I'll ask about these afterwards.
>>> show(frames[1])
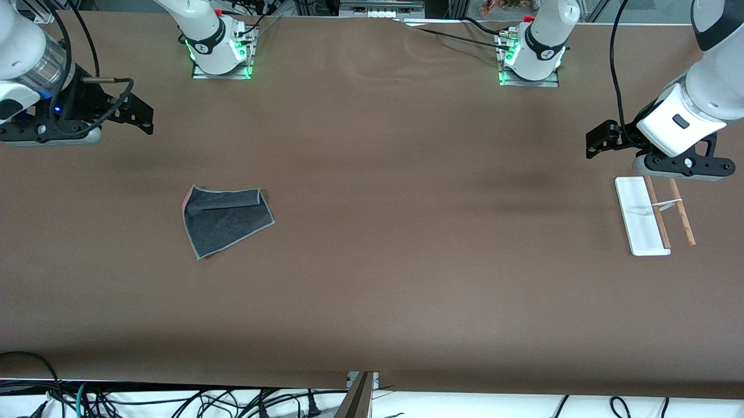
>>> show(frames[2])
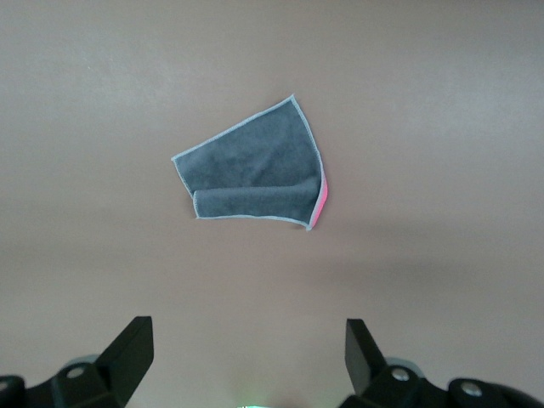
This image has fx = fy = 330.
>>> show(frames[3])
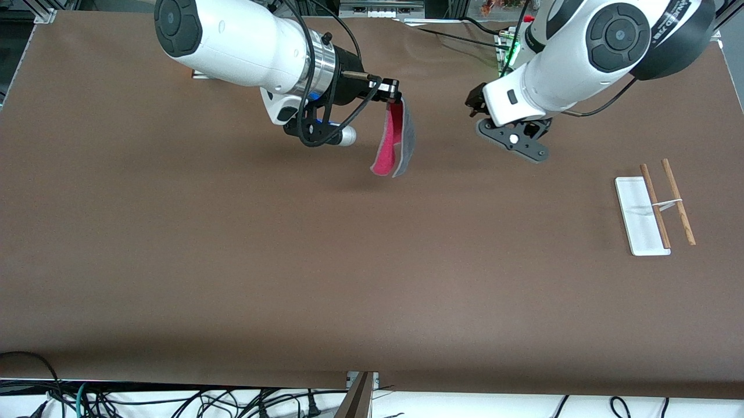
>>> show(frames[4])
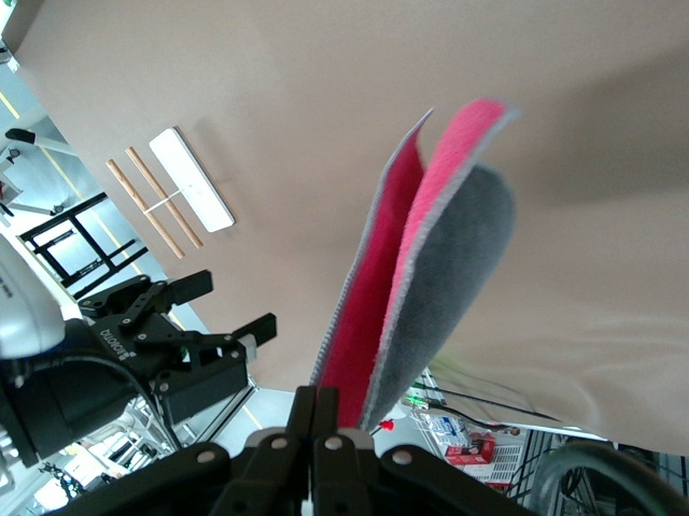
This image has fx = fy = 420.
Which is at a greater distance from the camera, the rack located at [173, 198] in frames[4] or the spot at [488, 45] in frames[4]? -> The rack located at [173, 198] in frames[4]
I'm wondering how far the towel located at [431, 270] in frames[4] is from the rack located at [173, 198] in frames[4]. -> 97.6 centimetres
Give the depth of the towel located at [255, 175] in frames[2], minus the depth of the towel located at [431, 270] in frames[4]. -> 36.4 centimetres
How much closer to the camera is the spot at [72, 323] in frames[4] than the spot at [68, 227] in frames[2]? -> 27.4 centimetres
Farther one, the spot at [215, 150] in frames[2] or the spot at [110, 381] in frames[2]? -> The spot at [215, 150] in frames[2]
